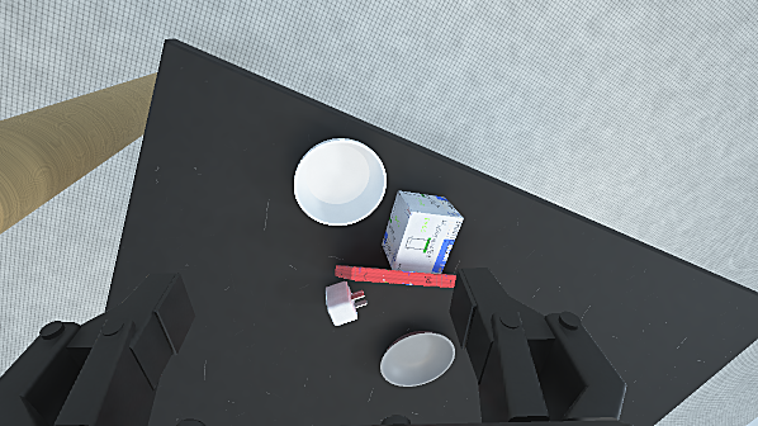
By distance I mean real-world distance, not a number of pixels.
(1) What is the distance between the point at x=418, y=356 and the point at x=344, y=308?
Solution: 7.2 in
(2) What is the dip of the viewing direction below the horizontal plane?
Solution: 58 degrees
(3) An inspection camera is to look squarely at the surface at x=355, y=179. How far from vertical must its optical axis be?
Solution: 0 degrees
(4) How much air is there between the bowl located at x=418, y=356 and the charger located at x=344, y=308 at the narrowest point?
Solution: 3.3 in
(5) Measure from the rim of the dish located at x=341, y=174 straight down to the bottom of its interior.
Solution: 0.9 in
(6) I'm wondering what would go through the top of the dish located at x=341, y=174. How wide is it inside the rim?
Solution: 3.3 in
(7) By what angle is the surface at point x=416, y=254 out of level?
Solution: 0 degrees
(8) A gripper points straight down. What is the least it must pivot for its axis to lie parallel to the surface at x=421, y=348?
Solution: 90 degrees
